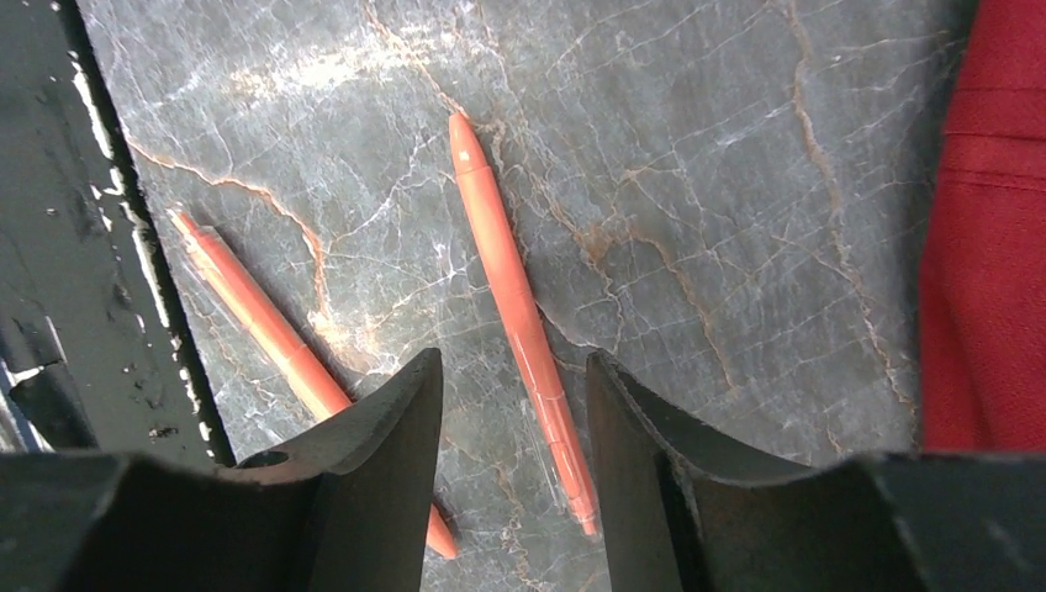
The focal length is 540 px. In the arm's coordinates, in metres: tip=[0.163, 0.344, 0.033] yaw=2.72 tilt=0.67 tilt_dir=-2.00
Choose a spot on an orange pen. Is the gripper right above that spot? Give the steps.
Orange pen: at (516, 308)
Going straight down, the gripper lands at: (514, 336)
Error right in the picture ≈ 0.000 m
Error up in the picture ≈ 0.009 m
Picture right, in the arm's axes = (cos(yaw), sin(yaw)) = (cos(2.72), sin(2.72)) = (-0.912, 0.409)
Picture up, in the arm's axes = (-sin(yaw), cos(yaw)) = (-0.409, -0.912)
Move = error right * picture right + error up * picture up = 0.000 * (-0.912, 0.409) + 0.009 * (-0.409, -0.912) = (-0.004, -0.008) m
Goal = tip + move = (0.163, 0.344) + (-0.004, -0.008) = (0.159, 0.336) m
Length of the move = sqrt((-0.004)^2 + (-0.008)^2) = 0.009 m
Lined up (within 0.02 m)? 0.009 < 0.02, so yes
